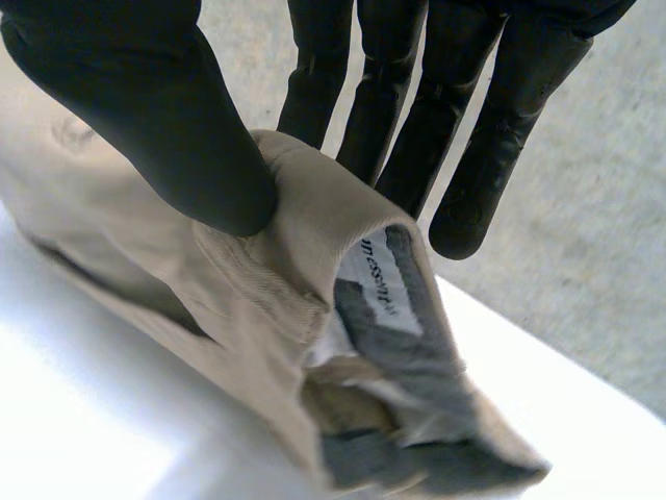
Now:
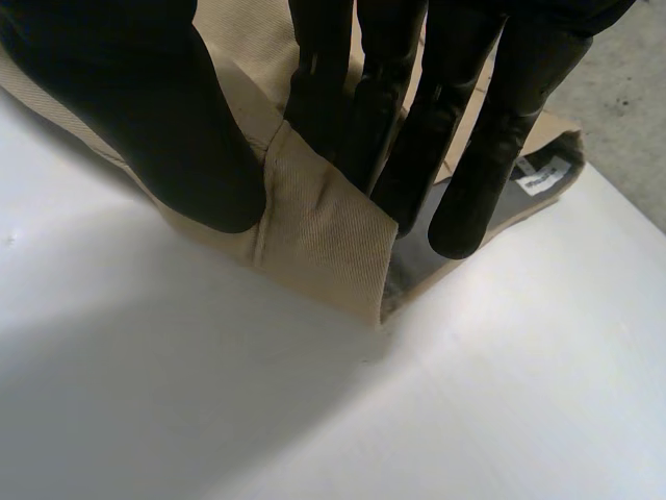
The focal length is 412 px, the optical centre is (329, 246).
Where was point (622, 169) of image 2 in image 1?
[462, 276]
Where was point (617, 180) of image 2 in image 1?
[461, 285]
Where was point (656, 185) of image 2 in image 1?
[486, 284]
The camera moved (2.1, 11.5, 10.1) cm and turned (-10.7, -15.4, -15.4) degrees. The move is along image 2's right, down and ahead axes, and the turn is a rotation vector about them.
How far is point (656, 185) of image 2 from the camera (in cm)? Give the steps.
In image 1: (486, 284)
Lens distortion: small
Without the rotation = (486, 284) rotated by (10.7, 15.4, 15.4) degrees = (619, 270)
Shift in y = 270 - 185 = 85 px
Pixels from centre = 270 - 246 = 24 px
Depth = (focal length × move down - pixels from centre × move ahead) / shift = (412 × 11.5 - 24 × 10.1) / 85 = (4738 - 242.4) / 85 = 4495.6 / 85 = 52.9 cm
